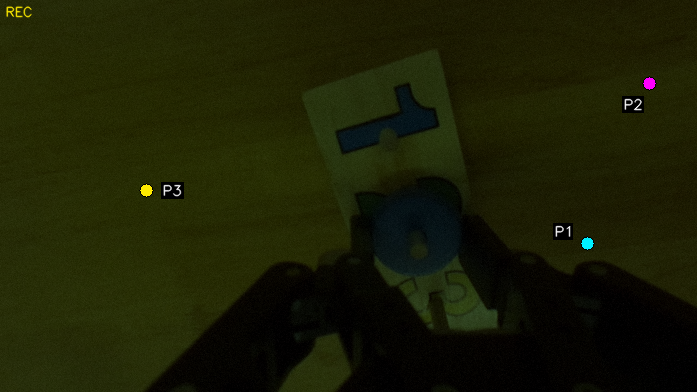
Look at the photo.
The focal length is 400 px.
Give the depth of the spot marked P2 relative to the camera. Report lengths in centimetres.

15.4 cm.

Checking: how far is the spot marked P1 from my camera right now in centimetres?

18.0 cm.

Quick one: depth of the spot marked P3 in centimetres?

18.6 cm.

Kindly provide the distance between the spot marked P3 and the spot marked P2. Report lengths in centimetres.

21.6 cm.

